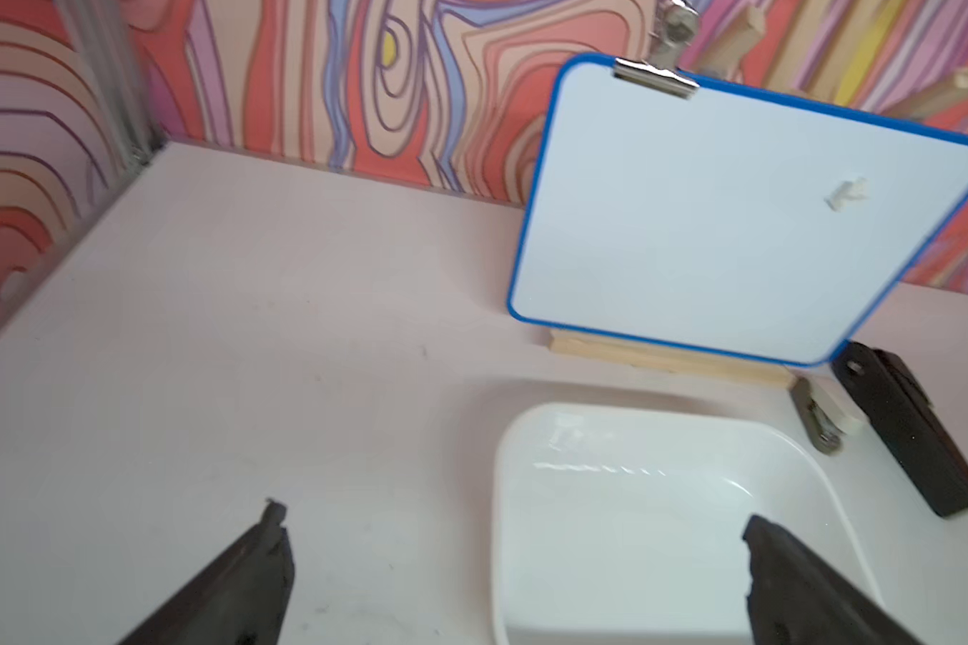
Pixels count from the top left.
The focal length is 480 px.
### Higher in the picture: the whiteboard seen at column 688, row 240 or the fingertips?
the whiteboard seen at column 688, row 240

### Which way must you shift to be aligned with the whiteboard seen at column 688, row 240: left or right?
right

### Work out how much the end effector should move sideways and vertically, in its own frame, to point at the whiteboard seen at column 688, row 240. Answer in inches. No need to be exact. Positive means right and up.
5, -2

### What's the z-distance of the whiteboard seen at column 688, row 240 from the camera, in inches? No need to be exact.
14

